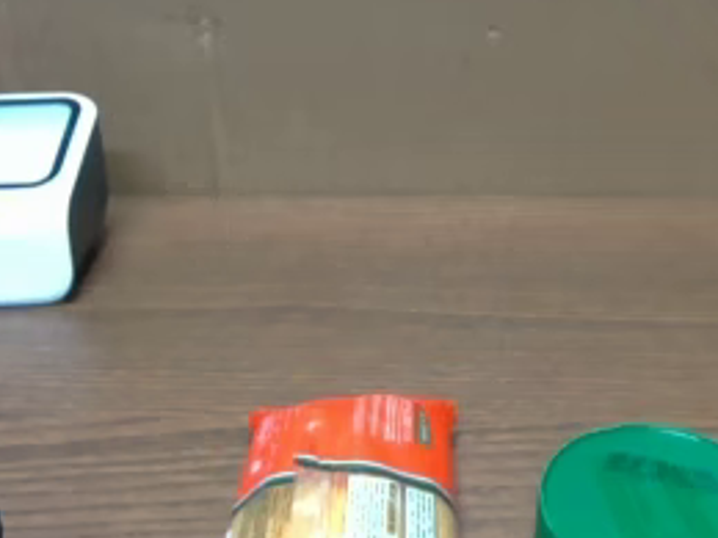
- Please determine whether the point at column 280, row 288 is closer to the camera than the point at column 191, row 216. Answer in JSON.
- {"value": true}
- Figure out whether the point at column 318, row 373 or the point at column 534, row 20 is nearer the camera. Answer in JSON.
- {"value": "point at column 318, row 373"}
- What's the z-distance of the point at column 622, row 78 from the camera? (in millimetres) Answer in JSON.
- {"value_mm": 578}
- How far would I have to move to get from the point at column 534, row 20 to the point at column 167, row 200 in a straight line? (in millimetres) Answer in JSON.
- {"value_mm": 285}
- Quick one: depth of the point at column 288, row 304? (in millimetres) Answer in JSON.
- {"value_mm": 507}
- please estimate depth for the point at column 167, row 200
(in millimetres) Answer in JSON.
- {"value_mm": 648}
